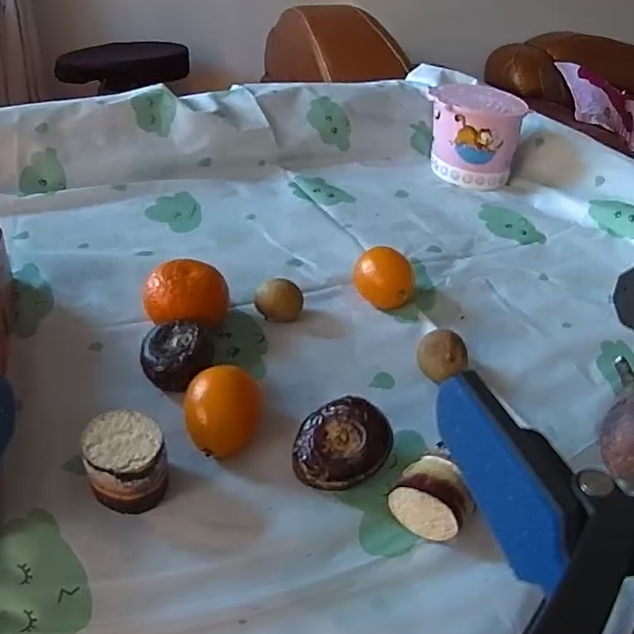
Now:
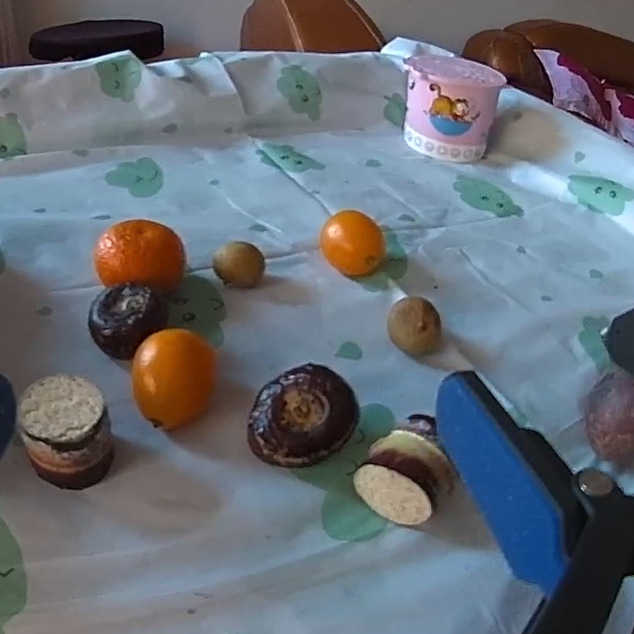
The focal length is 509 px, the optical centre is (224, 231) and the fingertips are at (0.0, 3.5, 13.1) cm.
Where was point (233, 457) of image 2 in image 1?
[279, 482]
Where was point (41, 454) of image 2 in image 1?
[105, 483]
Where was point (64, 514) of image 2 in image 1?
[124, 537]
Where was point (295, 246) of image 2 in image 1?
[330, 280]
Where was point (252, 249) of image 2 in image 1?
[291, 286]
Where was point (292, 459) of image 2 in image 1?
[333, 482]
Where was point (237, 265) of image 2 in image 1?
[277, 302]
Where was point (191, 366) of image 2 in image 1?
[238, 398]
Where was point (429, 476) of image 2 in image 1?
[456, 497]
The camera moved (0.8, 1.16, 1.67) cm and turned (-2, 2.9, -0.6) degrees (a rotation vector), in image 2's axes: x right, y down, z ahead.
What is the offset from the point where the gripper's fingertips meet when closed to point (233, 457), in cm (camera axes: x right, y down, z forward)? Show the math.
In image 1: (279, 482)
Lens distortion: too large to triangulate
Depth by eye ≈ 17.9 cm
Right of the camera ≈ 0.4 cm
Down from the camera ≈ 8.5 cm
From the fingertips = (right, down, depth) − fingertips = (0.4, 8.5, 17.9) − (0.0, 3.5, 13.1) = (0.4, 5.0, 4.8) cm
Would the fingertips close on that exact spot? no
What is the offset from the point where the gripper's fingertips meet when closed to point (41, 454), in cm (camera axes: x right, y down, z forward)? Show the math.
In image 1: (105, 483)
Lens distortion: too large to triangulate
Depth by eye ≈ 15.2 cm
Right of the camera ≈ -6.1 cm
Down from the camera ≈ 7.5 cm
From the fingertips = (right, down, depth) − fingertips = (-6.1, 7.5, 15.2) − (0.0, 3.5, 13.1) = (-6.1, 4.0, 2.1) cm
Would the fingertips close on that exact spot? no
